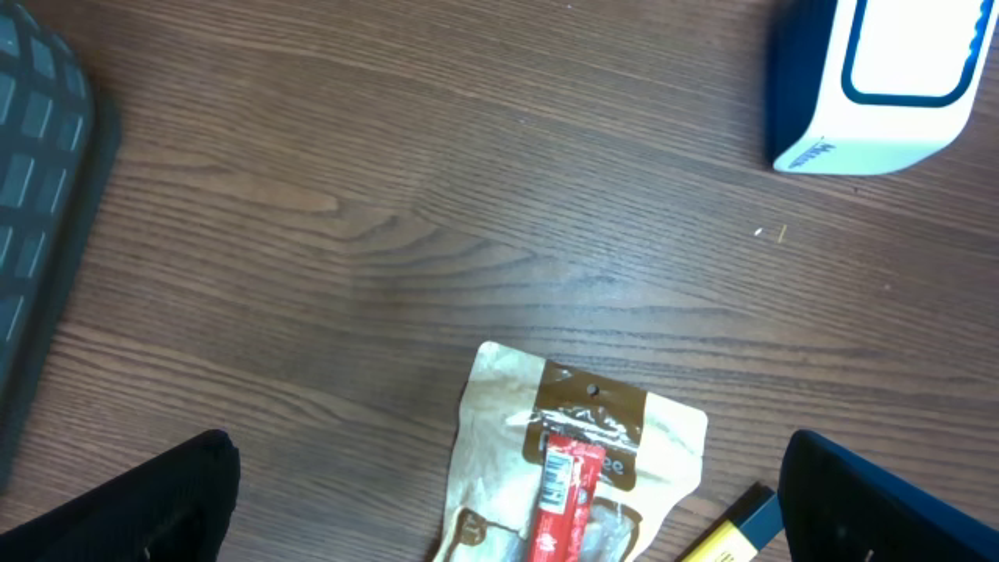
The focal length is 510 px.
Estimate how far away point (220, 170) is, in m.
0.327
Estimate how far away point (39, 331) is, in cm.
31.5
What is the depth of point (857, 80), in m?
0.272
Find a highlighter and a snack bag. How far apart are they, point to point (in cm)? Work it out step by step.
Highlighter: at (743, 533), depth ~ 31.2 cm
Snack bag: at (533, 398), depth ~ 31.5 cm
Offset in the image plane ~ 15.5 cm
Depth offset = 31.5 - 31.2 = 0.3 cm
Distance = sqrt(offset in the image plane**2 + depth offset**2) = sqrt(15.5**2 + 0.3**2) = 15.5 cm
